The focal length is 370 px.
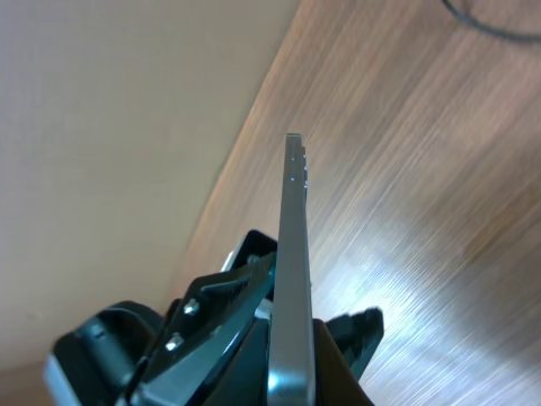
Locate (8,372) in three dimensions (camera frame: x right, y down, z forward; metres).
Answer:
(-0.528, 0.343, 0.763)

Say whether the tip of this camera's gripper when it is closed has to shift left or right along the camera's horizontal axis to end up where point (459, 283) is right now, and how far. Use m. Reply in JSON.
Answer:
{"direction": "right", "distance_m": 0.170}

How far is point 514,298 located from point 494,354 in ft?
0.177

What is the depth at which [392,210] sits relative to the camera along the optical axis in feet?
1.263

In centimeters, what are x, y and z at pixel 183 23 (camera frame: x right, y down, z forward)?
(-10.8, -22.4, 45.9)

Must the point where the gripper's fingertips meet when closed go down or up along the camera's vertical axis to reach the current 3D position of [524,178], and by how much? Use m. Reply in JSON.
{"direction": "up", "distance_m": 0.055}

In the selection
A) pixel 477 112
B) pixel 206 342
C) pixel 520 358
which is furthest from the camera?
pixel 477 112

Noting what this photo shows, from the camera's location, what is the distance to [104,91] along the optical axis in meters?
0.471

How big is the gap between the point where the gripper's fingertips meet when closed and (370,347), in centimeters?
7.2

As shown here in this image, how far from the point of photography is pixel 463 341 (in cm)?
32.5

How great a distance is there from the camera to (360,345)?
0.153 m

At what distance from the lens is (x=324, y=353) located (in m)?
0.072

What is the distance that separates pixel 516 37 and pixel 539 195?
0.441 feet

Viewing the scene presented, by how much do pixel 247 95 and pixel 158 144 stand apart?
15.7 cm

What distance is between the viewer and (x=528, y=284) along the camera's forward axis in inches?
11.24

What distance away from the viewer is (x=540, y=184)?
28.0 cm

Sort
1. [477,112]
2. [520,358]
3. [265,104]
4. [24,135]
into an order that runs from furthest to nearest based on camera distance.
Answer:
[265,104], [24,135], [477,112], [520,358]

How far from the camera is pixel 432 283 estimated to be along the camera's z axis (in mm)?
350

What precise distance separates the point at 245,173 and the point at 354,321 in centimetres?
45.1

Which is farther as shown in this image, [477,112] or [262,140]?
[262,140]

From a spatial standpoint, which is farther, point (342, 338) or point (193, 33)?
point (193, 33)

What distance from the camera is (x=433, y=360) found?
1.141ft

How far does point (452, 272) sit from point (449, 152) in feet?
0.371

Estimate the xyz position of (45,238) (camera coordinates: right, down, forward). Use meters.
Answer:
(-0.347, 0.055, 0.582)

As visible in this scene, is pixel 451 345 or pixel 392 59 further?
pixel 392 59

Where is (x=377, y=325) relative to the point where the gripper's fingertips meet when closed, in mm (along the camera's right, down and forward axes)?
(40, 17, 58)

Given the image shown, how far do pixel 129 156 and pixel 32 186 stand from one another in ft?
0.428
